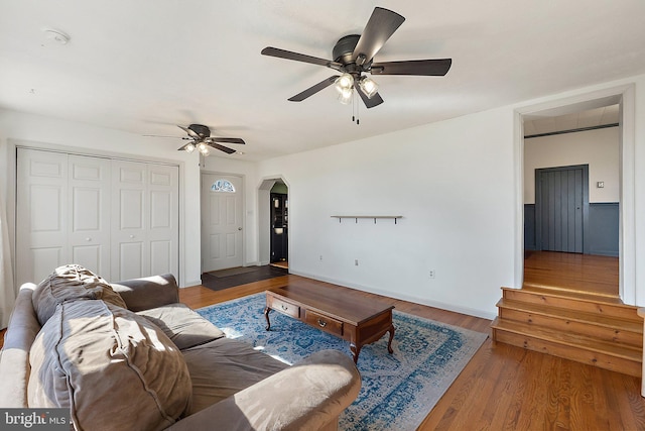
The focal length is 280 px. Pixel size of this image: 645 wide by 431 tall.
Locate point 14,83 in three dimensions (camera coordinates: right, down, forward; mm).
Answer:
(-3091, -1326, 2773)

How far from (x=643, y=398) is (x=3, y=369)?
12.3 ft

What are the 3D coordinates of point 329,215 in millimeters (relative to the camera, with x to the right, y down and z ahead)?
(129, 0, 5430)

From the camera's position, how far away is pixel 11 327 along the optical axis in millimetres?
1343

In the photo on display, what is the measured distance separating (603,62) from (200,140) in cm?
458

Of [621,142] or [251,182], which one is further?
[251,182]

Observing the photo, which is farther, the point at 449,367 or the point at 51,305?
the point at 449,367

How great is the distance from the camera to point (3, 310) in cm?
326

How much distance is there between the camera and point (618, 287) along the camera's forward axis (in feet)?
10.3

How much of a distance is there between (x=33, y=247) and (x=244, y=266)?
3.76 metres

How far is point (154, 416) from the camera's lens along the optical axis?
0.88 metres

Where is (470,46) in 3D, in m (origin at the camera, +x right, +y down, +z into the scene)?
(1.16, -1.33, 2.18)

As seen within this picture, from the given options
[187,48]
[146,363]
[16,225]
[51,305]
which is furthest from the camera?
[16,225]

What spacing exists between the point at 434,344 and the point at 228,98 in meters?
3.48

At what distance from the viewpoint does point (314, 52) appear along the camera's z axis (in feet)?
7.43

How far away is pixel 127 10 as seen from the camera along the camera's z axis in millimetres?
1780

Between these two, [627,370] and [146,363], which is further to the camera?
[627,370]

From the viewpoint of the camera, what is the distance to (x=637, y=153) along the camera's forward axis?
2631mm

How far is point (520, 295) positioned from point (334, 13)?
11.2 feet

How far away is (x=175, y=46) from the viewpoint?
7.15ft

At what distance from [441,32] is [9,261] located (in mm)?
5186

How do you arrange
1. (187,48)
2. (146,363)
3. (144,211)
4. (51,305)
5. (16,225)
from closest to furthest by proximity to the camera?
1. (146,363)
2. (51,305)
3. (187,48)
4. (16,225)
5. (144,211)

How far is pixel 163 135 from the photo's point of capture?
455 cm
